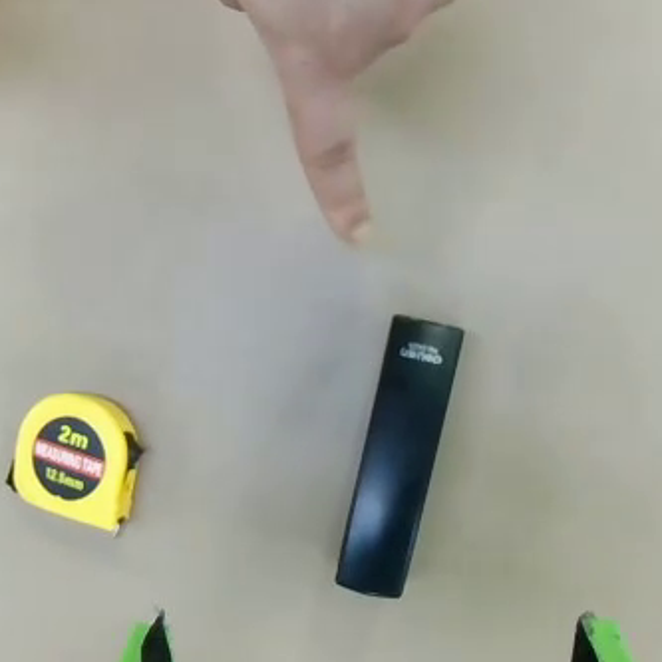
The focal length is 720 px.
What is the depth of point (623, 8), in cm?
29.7
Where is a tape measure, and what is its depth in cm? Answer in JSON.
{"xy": [72, 460], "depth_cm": 31.4}
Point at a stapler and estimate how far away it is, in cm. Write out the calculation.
Position in the image: (402, 454)
Edge pixels: (368, 595), (429, 320)
Apparent size = √((429 - 368)² + (595 - 320)²) = 282 px
True size ≈ 11.2 cm
Distance = focal length × true size / apparent size = 720 × 11.2 / 282 = 28.6 cm
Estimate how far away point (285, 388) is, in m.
0.326
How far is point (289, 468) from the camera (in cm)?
32.9
